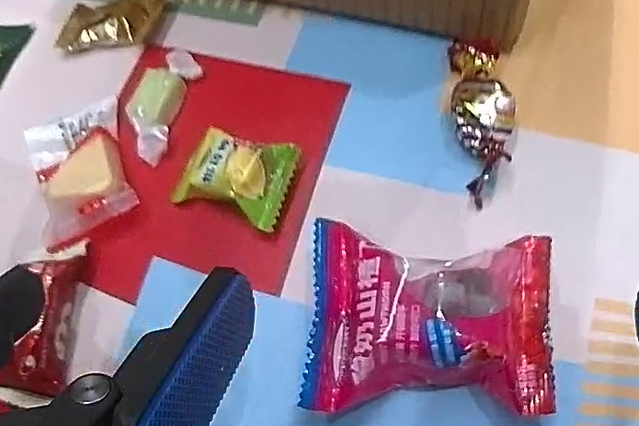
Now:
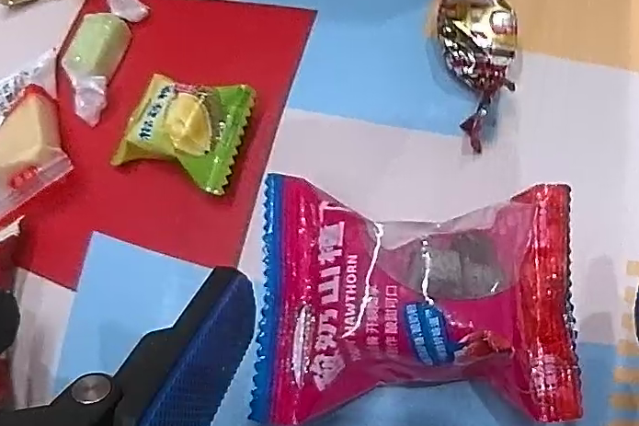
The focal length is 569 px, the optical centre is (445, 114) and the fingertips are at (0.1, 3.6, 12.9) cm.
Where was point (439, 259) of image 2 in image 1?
[449, 288]
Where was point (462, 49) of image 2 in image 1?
[470, 125]
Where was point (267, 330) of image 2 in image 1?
[316, 338]
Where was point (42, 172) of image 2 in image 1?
[109, 203]
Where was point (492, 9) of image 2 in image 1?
[495, 94]
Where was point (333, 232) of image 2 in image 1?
[370, 264]
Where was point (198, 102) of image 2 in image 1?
[254, 156]
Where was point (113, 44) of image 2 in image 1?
[173, 98]
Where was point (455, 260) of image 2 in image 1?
[461, 289]
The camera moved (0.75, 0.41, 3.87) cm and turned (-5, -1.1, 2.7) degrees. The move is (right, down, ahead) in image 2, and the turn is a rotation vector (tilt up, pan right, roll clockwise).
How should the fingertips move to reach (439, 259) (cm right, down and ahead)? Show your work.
In image 1: (449, 288)
Lens distortion: small
Corrected for the turn = (449, 288) rotated by (5, 1.1, -2.7) degrees = (467, 234)
Disparity in x = 467 - 439 = 28 px
Pixels from centre = 467 - 445 = 22 px
Depth = (focal length * move right - pixels from centre * move ahead) / disparity = (569 * 0.75 - 22 * 3.87) / 28 = (426.75 - 85.14) / 28 = 341.61 / 28 = 12.2 cm
Right of the camera = (x - centre x) * depth / focal length = (439 - 445) * 12.2 / 569 = -0.1 cm
Down from the camera = (y - centre y) * depth / focal length = (259 - 114) * 12.2 / 569 = 3.1 cm
Offset = (right, down, depth) - fingertips = (-0.1, 3.1, 12.2) - (0.1, 3.6, 12.9) = (-0.2, -0.5, -0.7) cm
Would the fingertips close on that exact spot? yes
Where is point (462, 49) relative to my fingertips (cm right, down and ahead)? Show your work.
In image 1: (470, 125)
Lens distortion: small
Corrected for the turn = (470, 125) rotated by (5, 1.1, -2.7) degrees = (480, 74)
Disparity in y = 74 - 49 = 25 px
Pixels from centre = 74 - 114 = -40 px
Depth = (focal length * move down - pixels from centre * move ahead) / disparity = (569 * 0.41 - (-40) * 3.87) / 25 = (233.29 - (-154.8)) / 25 = 388.09 / 25 = 15.5 cm
Right of the camera = (x - centre x) * depth / focal length = (462 - 445) * 15.5 / 569 = 0.5 cm
Down from the camera = (y - centre y) * depth / focal length = (49 - 114) * 15.5 / 569 = -1.8 cm
Offset = (right, down, depth) - fingertips = (0.5, -1.8, 15.5) - (0.1, 3.6, 12.9) = (0.4, -5.4, 2.6) cm
Would the fingertips close on that exact spot? no
